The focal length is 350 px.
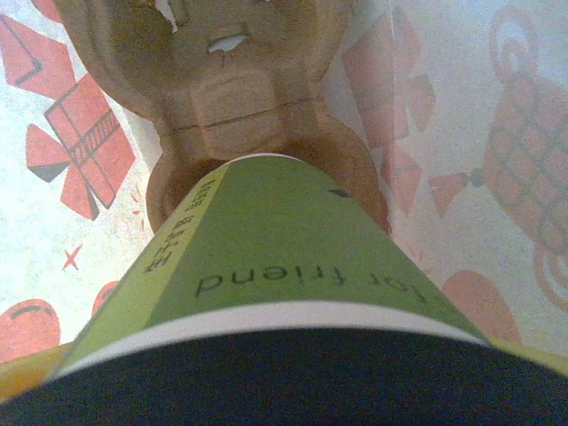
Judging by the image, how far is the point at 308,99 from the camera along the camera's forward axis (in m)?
0.154

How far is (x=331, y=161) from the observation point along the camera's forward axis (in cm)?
16.7

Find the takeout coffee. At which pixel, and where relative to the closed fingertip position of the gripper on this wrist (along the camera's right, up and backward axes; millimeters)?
[267,256], offset (-4, 28, 34)

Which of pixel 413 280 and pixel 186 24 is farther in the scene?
pixel 186 24

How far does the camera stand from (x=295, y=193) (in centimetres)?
8.7

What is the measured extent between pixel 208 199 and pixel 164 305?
0.042m

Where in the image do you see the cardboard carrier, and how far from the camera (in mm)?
(230, 98), 150 mm

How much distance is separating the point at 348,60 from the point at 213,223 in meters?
0.145

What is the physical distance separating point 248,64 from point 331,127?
0.151 feet

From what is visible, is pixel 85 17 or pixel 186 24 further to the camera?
pixel 186 24

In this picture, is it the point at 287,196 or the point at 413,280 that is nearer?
the point at 413,280

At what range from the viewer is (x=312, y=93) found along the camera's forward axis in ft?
0.504

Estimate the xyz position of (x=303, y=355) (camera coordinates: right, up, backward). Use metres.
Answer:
(0.003, -0.017, -0.042)

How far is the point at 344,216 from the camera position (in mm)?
81

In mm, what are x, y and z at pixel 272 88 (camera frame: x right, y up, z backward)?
(-3, 54, -150)

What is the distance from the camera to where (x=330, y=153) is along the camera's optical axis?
0.542ft

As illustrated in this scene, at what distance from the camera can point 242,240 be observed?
6.5 cm

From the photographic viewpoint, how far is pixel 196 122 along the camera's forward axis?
0.505 ft

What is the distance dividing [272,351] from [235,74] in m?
0.132
